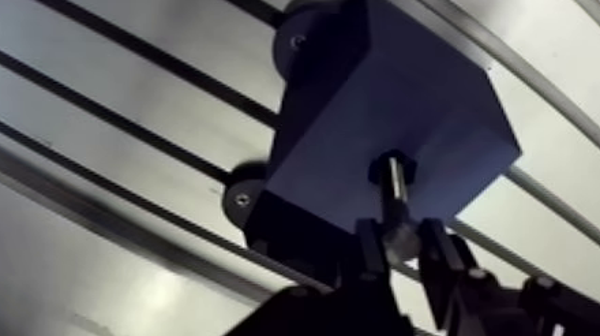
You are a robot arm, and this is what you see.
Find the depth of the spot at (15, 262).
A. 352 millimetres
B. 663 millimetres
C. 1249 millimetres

A

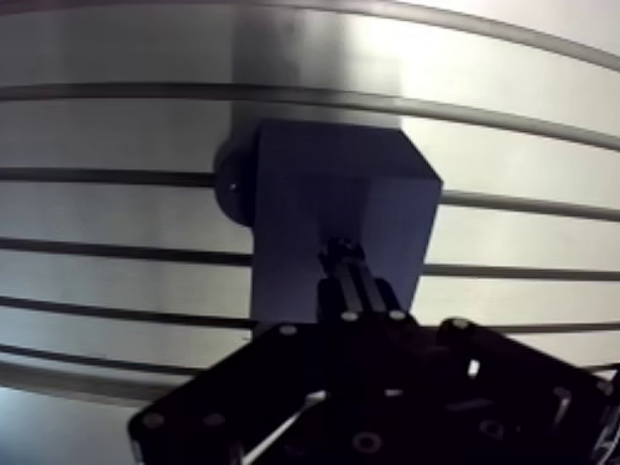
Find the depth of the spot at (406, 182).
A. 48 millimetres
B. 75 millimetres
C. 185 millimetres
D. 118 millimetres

C

